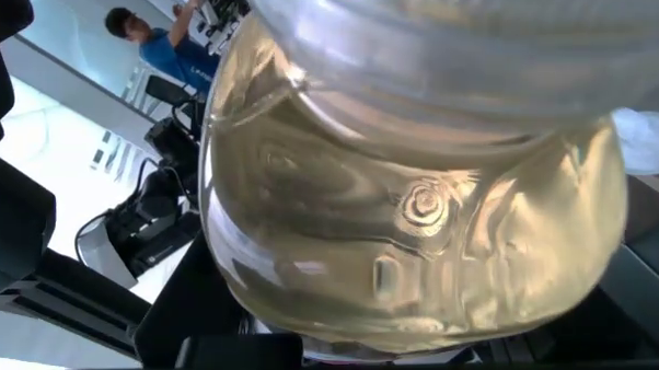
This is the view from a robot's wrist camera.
### Could you estimate how far the point at (x=99, y=246) is from the camera?
25.0 inches

### Say the depth of the point at (x=160, y=208).
25.0 inches

### From the camera's point of view, which is nearer: the point at (x=186, y=219) or the point at (x=647, y=276)?
The point at (x=186, y=219)

